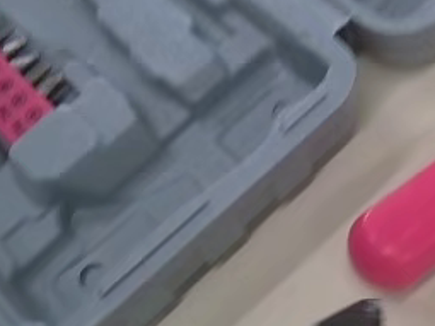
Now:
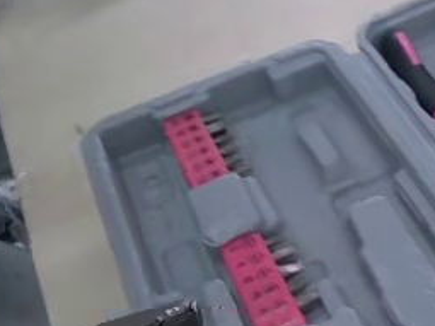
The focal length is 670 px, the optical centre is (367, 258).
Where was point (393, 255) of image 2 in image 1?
[134, 8]
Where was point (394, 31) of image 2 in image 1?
out of view
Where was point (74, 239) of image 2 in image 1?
out of view
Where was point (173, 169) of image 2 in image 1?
out of view
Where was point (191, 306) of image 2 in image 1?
on the gripper
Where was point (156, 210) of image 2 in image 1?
out of view
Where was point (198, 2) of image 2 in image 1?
out of view
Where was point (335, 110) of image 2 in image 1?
out of view
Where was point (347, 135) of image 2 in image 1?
out of view
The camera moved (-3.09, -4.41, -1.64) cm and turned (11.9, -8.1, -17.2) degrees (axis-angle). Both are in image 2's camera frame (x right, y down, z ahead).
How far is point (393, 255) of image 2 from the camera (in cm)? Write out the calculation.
In image 1: (134, 8)
Lens distortion: small
Without the rotation = (134, 8) rotated by (-11.9, 8.1, 17.2) degrees = (301, 122)
Disparity in y = 122 - 255 = -133 px
Pixels from centre = 122 - 258 = -136 px
Depth = (focal length * move down - pixels from centre * move ahead) / disparity = (670 * (-4.41) - (-136) * (-1.64)) / (-133) = (-2954.7 - 223.04) / (-133) = -3177.74 / (-133) = 23.9 cm
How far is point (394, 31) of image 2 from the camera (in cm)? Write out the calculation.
In image 1: out of view, so can't triangulate
Depth ~ 30.4 cm
